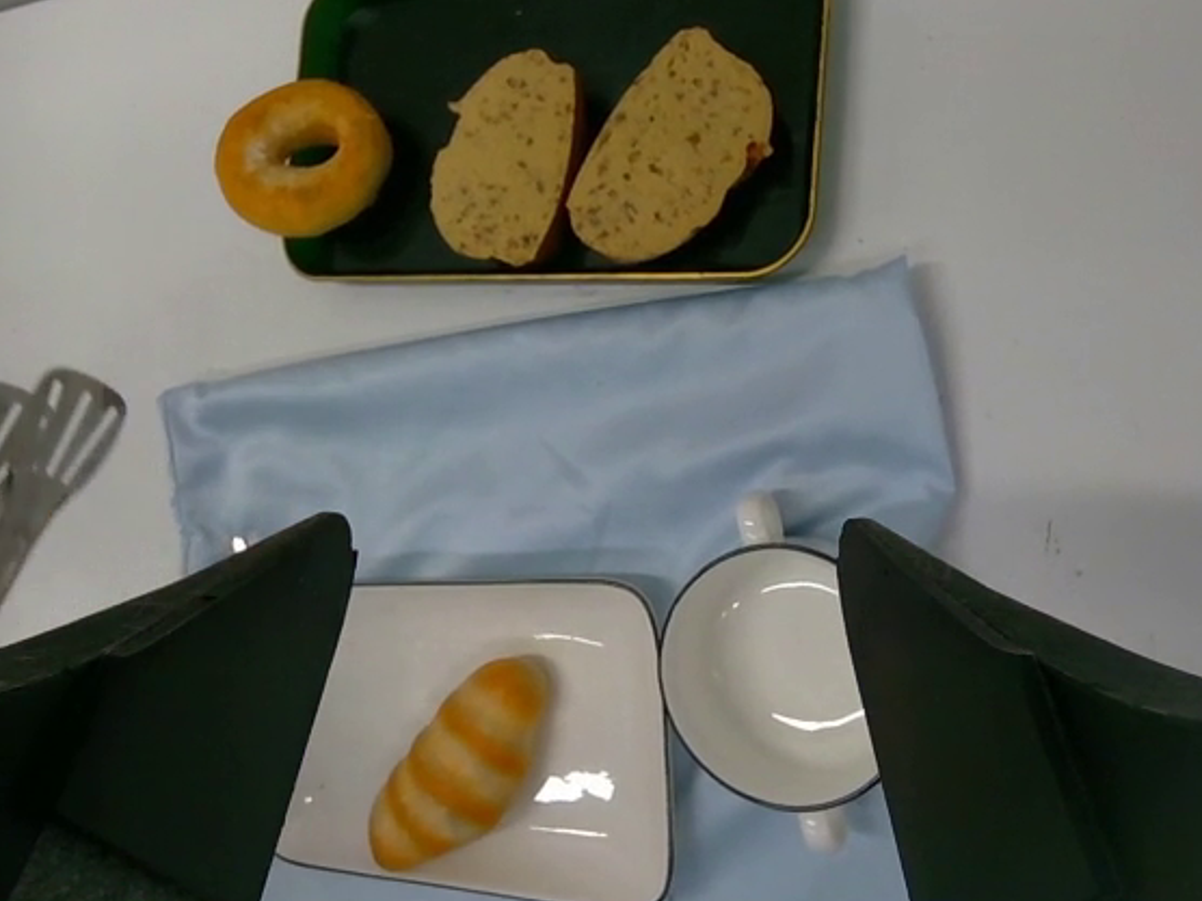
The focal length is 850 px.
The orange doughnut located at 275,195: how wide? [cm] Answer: Just about 9.8 centimeters.
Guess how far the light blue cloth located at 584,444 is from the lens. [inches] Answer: It's roughly 16.9 inches from the lens.
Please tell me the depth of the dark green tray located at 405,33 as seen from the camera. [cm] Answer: It's about 49.2 centimeters away.
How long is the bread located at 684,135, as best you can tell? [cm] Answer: My estimate is 11.0 centimeters.
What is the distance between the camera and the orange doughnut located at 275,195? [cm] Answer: Roughly 46.3 centimeters.
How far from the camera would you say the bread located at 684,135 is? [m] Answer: 0.397 meters, roughly.
